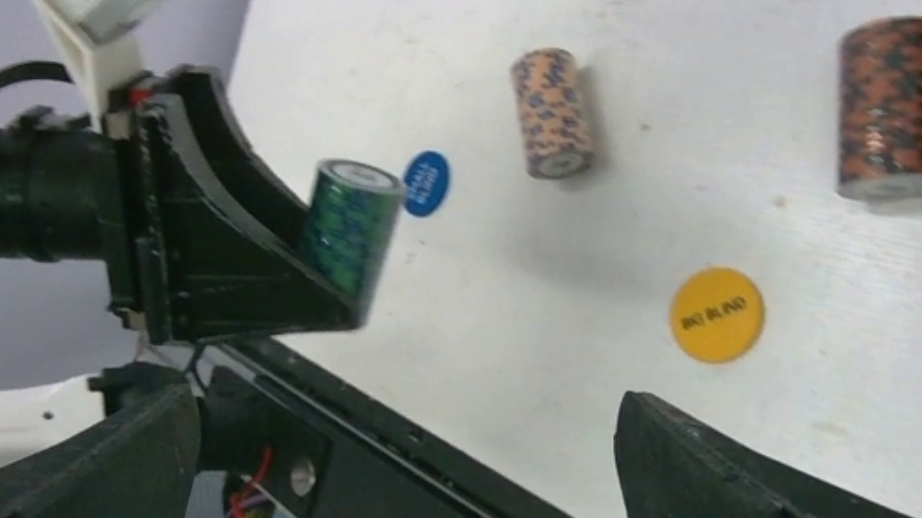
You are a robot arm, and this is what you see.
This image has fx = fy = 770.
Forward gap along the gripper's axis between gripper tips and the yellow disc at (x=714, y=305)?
16.7 centimeters.
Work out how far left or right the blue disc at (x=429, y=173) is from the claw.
1.0 centimeters to the right.
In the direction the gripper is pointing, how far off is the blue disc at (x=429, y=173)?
35.5 centimeters.
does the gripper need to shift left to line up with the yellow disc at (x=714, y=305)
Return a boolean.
False
